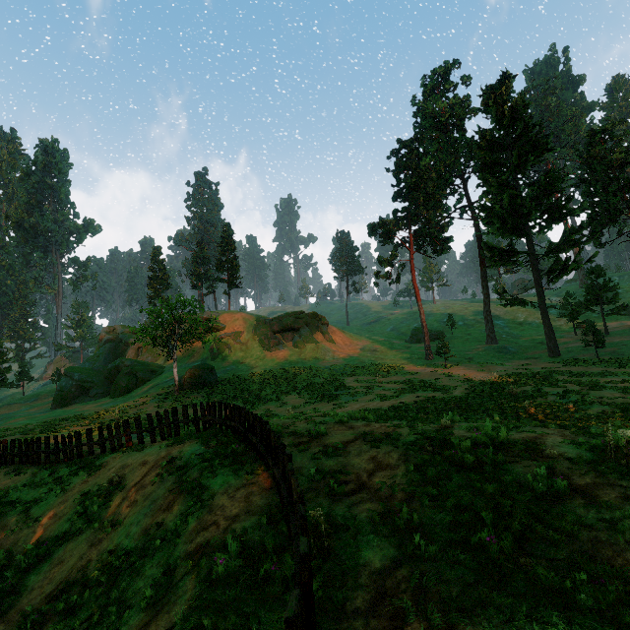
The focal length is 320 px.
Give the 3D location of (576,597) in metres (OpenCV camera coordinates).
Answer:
(2.59, 2.80, 3.13)

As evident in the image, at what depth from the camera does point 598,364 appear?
27.4 metres

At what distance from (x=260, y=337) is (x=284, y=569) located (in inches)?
1754

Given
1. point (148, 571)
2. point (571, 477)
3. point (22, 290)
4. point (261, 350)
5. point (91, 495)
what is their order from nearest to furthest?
point (571, 477) < point (148, 571) < point (91, 495) < point (261, 350) < point (22, 290)

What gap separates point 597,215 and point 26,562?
48.6m

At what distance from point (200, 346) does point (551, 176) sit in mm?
49222

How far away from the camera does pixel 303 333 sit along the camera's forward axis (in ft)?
160

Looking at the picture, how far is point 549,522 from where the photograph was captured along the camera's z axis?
425 cm

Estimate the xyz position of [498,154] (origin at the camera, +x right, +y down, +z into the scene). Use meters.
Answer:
(23.09, -20.25, 39.62)

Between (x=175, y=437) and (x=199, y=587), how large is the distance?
909 cm

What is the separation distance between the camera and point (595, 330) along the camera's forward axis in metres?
29.7

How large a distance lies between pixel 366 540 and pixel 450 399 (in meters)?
17.8

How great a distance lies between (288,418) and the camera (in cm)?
1251

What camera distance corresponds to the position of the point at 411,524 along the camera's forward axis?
4.86 metres

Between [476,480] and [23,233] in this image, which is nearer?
[476,480]

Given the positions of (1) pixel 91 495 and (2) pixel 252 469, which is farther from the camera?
(1) pixel 91 495

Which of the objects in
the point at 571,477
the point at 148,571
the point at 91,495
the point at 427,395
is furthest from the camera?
the point at 427,395

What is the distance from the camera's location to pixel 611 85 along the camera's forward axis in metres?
78.1

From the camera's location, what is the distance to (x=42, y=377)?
73.9 meters

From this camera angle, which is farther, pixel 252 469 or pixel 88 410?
pixel 88 410

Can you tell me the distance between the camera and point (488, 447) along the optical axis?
683 cm

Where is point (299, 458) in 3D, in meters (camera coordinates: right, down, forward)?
(-0.39, 3.68, 8.09)

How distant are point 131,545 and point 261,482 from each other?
3397 mm
